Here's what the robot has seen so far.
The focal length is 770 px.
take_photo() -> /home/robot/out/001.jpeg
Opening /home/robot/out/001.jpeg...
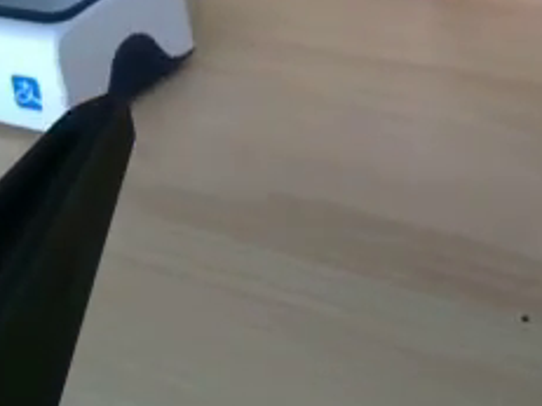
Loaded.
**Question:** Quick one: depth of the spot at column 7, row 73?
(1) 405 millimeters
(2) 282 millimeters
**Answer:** (1) 405 millimeters

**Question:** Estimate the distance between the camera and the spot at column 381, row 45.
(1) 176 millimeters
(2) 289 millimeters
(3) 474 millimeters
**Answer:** (3) 474 millimeters

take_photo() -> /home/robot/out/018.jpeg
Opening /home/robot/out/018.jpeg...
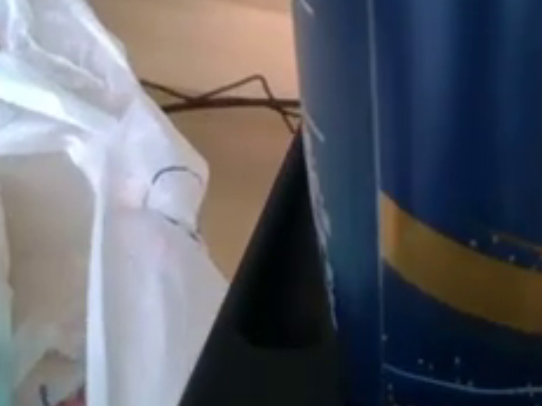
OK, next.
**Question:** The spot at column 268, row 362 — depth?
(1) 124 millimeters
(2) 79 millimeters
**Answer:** (2) 79 millimeters

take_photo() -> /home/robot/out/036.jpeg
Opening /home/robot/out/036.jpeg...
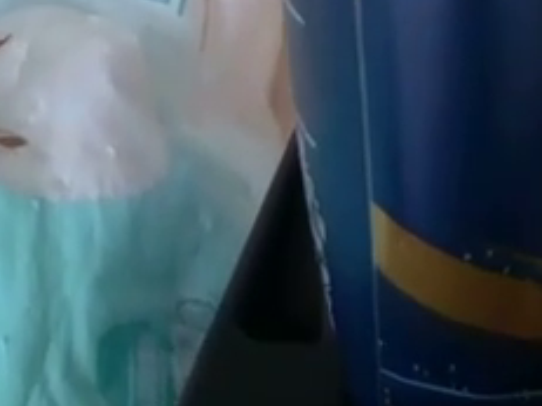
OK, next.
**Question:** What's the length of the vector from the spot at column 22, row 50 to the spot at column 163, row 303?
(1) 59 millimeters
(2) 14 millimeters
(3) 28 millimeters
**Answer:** (1) 59 millimeters

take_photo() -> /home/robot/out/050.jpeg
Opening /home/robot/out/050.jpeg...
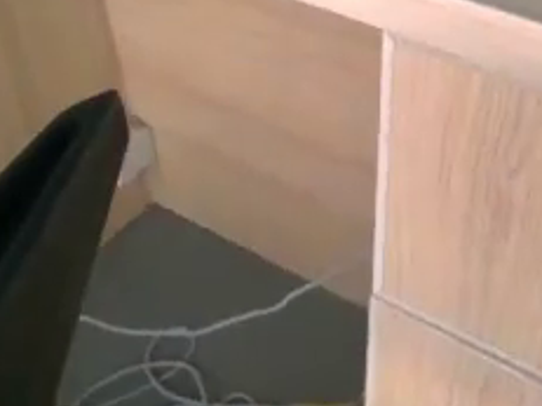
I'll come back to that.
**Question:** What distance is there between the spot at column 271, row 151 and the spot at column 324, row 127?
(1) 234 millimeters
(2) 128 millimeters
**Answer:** (2) 128 millimeters

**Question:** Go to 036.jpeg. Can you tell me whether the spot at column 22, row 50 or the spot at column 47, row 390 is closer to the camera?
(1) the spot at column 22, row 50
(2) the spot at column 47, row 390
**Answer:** (2) the spot at column 47, row 390

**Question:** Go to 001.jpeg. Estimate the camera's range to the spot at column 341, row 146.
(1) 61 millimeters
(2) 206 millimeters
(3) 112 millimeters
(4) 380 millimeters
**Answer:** (4) 380 millimeters

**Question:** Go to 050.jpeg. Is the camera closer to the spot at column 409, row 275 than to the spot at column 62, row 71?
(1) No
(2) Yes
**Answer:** (2) Yes

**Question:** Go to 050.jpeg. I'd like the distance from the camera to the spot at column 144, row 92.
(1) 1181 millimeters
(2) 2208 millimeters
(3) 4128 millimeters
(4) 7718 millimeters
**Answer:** (1) 1181 millimeters

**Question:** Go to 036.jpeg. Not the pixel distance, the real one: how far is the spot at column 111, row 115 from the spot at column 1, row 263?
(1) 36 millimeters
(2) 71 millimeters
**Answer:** (1) 36 millimeters

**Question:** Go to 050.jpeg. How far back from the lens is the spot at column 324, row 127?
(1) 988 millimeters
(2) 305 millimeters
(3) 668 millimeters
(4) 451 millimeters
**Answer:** (1) 988 millimeters

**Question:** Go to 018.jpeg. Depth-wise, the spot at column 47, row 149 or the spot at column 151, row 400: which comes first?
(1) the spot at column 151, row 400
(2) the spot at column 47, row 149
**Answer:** (1) the spot at column 151, row 400

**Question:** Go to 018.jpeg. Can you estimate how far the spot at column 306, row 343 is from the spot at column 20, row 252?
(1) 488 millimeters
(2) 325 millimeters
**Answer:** (2) 325 millimeters

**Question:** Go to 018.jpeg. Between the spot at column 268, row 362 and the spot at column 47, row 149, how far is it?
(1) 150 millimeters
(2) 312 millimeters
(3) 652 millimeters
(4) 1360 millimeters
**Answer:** (2) 312 millimeters

